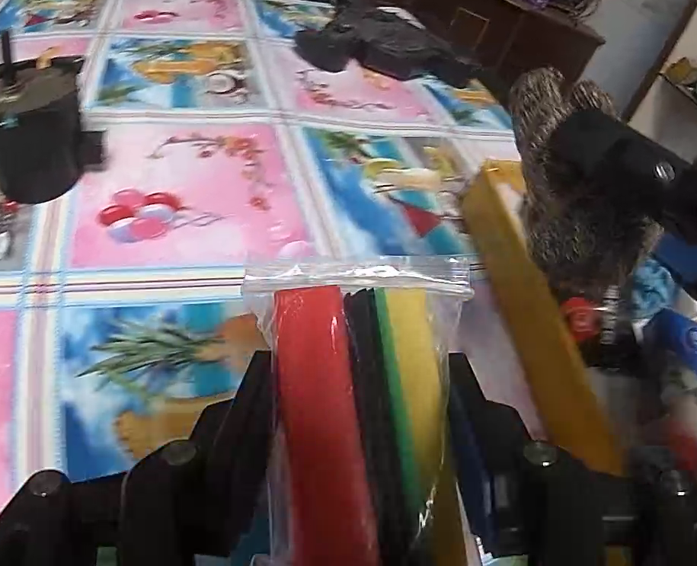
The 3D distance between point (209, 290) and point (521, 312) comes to 15.8 cm.
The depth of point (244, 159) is 27.8 cm.
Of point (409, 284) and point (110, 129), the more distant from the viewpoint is point (110, 129).
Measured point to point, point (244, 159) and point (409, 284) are 18.4 cm apart.
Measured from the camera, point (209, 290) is 21.2 cm away.
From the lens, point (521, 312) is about 23.7 cm away.
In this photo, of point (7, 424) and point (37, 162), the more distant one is point (37, 162).
